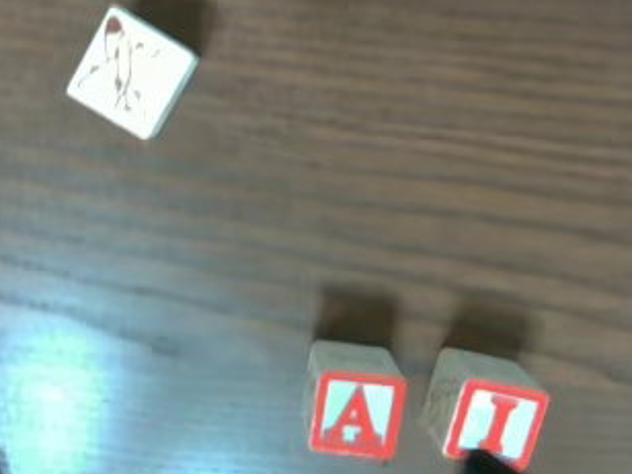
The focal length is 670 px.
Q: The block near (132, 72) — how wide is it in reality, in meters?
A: 0.031 m
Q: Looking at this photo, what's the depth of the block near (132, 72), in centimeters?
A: 20.7 cm
